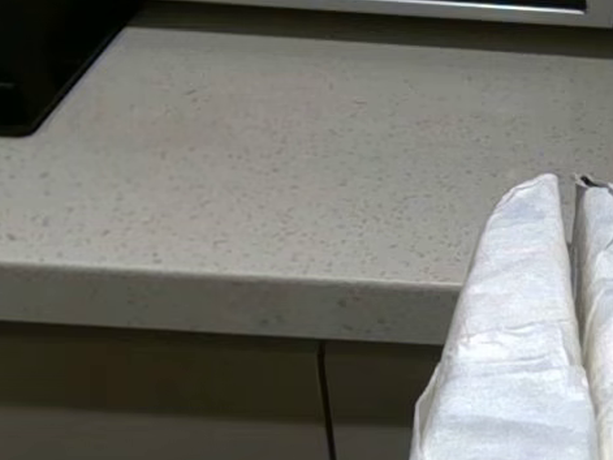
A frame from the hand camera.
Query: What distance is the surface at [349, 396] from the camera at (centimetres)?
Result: 45.3 centimetres
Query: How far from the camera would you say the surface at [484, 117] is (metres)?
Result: 0.469 metres
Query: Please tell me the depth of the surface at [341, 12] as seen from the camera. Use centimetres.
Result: 57.4 centimetres
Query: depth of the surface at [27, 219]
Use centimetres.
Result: 43.6 centimetres
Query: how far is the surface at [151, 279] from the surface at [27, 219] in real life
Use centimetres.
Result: 7.6 centimetres
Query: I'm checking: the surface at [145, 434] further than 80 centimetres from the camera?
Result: no
